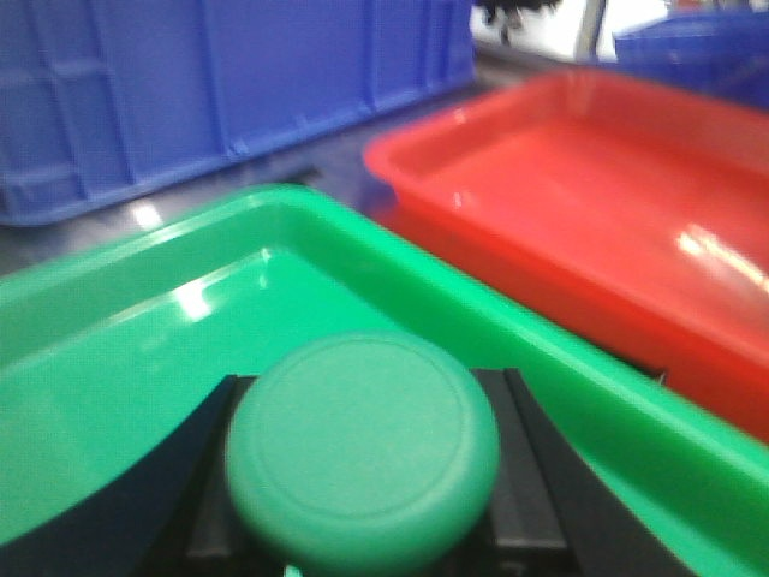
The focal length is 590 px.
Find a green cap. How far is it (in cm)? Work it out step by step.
Location: (362, 452)
Edge pixels: (225, 454), (499, 454)
Apparent size = 499 - 225 = 274 px
True size ≈ 3.5 cm
Depth = focal length × true size / apparent size = 590 × 3.5 / 274 = 7.5 cm
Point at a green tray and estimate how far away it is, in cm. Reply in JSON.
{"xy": [144, 350], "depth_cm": 26.7}
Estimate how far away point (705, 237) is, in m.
0.337
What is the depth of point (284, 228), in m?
0.323
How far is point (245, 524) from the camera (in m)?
0.072
